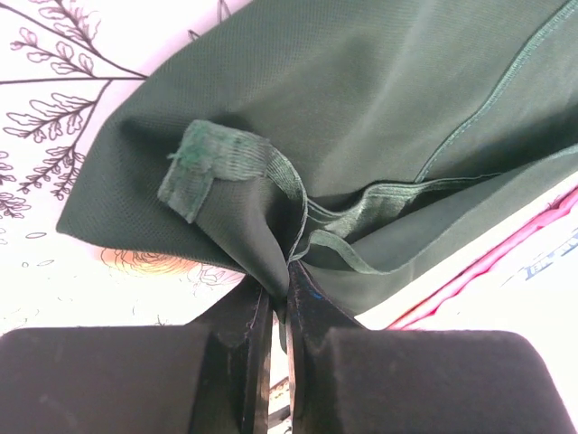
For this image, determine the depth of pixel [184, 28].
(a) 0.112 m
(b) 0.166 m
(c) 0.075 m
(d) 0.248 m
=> (c)
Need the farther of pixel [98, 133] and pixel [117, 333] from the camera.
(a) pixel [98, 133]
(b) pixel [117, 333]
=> (a)
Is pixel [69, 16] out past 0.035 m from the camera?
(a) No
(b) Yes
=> (b)
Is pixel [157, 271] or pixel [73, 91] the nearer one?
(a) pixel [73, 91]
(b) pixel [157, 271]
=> (a)
